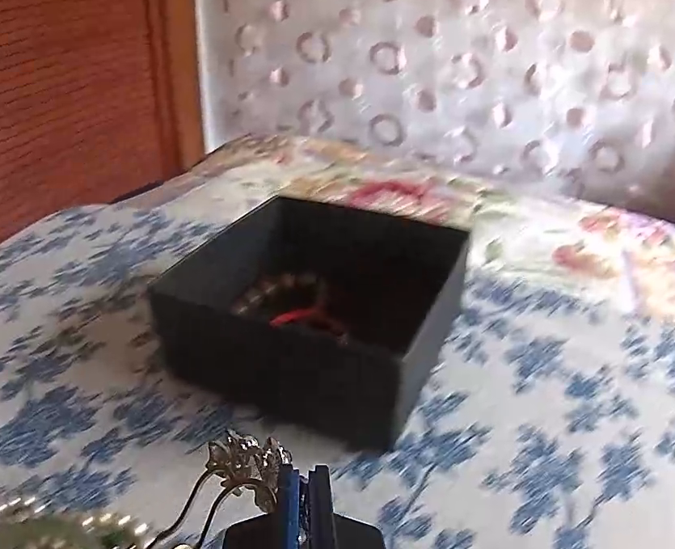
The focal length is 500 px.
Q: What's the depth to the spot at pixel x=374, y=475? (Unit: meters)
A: The spot at pixel x=374, y=475 sits about 0.201 meters away.
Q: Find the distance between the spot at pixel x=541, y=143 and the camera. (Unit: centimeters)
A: The spot at pixel x=541, y=143 sits about 190.3 centimeters away.
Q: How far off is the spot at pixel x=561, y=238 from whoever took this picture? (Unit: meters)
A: About 1.088 meters.
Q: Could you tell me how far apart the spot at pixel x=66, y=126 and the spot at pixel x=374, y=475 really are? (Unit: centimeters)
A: That's roughly 111.8 centimeters.
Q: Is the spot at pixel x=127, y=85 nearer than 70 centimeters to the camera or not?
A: no
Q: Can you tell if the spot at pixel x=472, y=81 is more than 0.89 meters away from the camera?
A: yes
